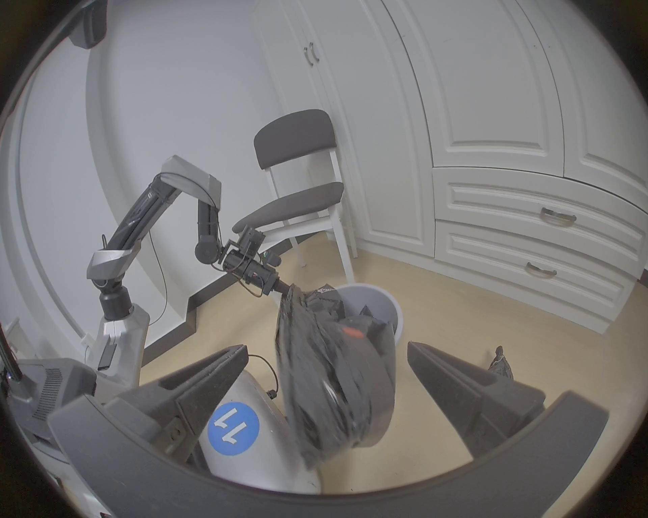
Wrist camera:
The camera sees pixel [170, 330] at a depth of 72.4 cm.
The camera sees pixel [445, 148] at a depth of 41.0 cm.
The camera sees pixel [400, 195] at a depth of 64.3 cm.
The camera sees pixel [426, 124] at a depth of 40.9 cm.
